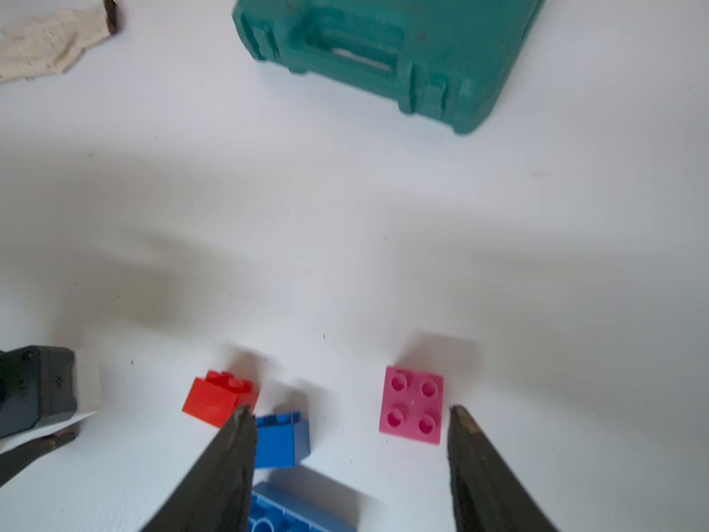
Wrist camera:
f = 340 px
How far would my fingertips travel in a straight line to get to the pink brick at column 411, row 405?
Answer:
9.7 centimeters.
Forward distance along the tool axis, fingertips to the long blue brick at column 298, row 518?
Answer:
3.7 centimeters.
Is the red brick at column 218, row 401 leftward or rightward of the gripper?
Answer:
Left.
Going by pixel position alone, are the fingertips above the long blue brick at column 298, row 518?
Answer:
Yes.
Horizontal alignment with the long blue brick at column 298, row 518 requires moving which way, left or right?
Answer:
Left.
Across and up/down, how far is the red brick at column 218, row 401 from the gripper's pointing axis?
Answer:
Left by 7.8 centimeters, down by 8.2 centimeters.
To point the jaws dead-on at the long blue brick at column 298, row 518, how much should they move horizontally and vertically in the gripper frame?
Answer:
Left by 2.8 centimeters, down by 11.9 centimeters.
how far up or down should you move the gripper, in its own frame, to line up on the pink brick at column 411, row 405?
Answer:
Down by 6.7 centimeters.
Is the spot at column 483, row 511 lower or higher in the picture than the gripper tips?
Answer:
Lower.
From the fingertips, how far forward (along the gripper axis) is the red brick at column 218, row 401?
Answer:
7.6 centimeters.
